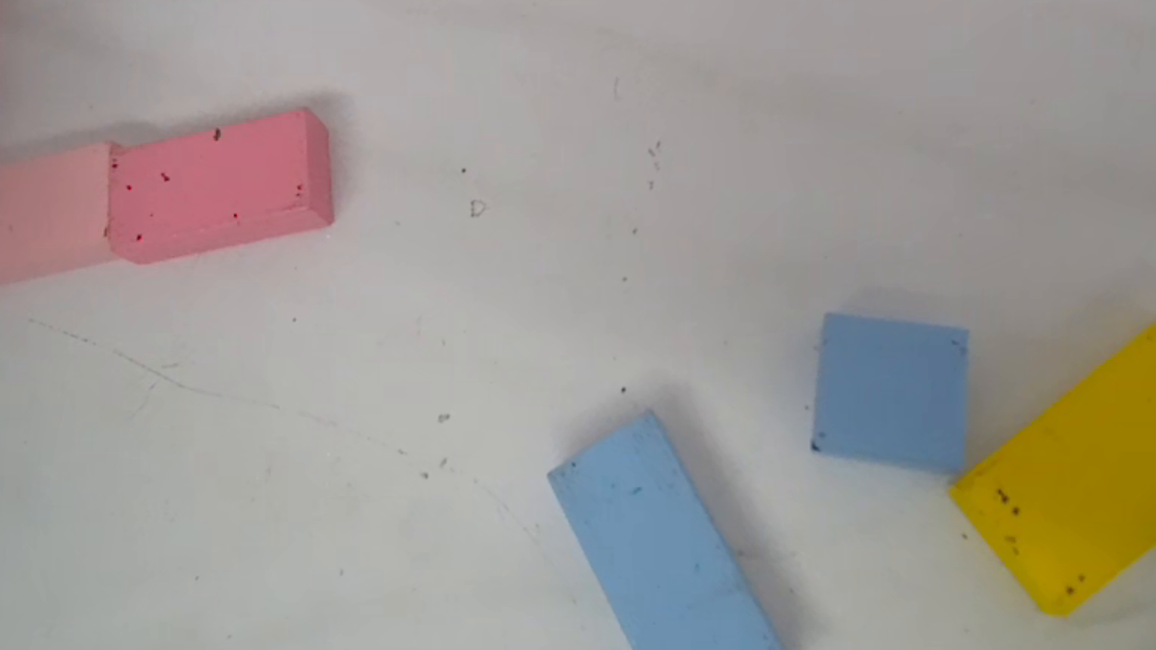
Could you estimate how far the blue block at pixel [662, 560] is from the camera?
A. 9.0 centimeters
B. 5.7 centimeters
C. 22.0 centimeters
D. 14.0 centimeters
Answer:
C
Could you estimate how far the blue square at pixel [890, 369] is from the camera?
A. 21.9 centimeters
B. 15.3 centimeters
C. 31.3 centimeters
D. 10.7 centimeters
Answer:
A
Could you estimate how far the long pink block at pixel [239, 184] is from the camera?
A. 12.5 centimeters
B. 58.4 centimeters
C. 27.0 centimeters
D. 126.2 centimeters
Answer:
C
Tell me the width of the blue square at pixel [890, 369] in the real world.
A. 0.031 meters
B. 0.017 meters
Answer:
A
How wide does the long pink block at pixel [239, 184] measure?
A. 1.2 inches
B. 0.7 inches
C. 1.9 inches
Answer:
A
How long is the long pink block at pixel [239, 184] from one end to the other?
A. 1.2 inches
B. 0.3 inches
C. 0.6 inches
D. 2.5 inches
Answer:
D
